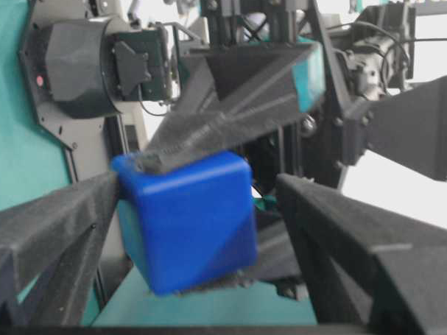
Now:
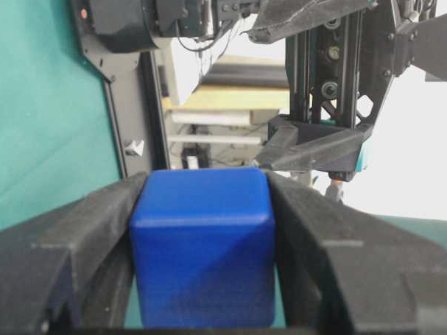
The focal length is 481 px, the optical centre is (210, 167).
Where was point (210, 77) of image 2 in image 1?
hidden
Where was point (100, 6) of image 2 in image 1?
[57, 73]
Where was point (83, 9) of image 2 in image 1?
[39, 77]
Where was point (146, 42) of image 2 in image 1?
[108, 107]
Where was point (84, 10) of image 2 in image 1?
[40, 77]
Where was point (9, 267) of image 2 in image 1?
on the gripper
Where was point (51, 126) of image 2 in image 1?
[3, 201]
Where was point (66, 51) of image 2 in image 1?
[21, 120]
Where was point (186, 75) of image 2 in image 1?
hidden
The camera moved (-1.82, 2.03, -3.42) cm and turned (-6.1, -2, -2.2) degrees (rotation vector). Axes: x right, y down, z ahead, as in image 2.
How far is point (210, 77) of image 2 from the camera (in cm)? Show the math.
Same point in image 1: hidden, so can't triangulate
Depth by eye: about 166.3 cm
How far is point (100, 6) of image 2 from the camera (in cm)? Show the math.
Same point in image 1: (57, 73)
Lens distortion: small
Corrected for the turn = (57, 73) rotated by (6.1, 2, 2.2) degrees = (76, 14)
Parallax in x = 76 - 100 = -24 px
Pixels from centre = 76 - 210 = -134 px
Depth = (focal length * move right - pixels from centre * move ahead) / parallax = (481 * (-1.82) - (-134) * (-3.42)) / (-24) = (-875.42 - 458.28) / (-24) = -1333.7 / (-24) = 55.6 cm
